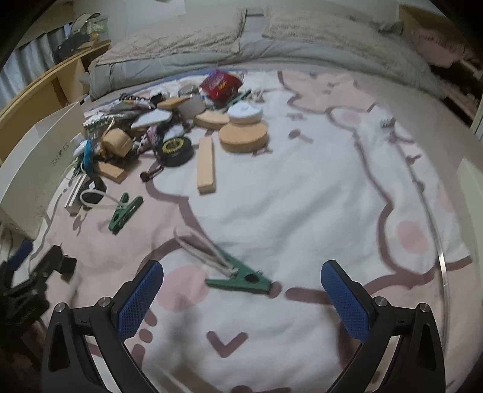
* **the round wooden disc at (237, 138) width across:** 0.06m
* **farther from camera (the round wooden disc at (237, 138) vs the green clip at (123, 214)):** the round wooden disc
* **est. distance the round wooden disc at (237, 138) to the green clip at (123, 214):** 0.16m
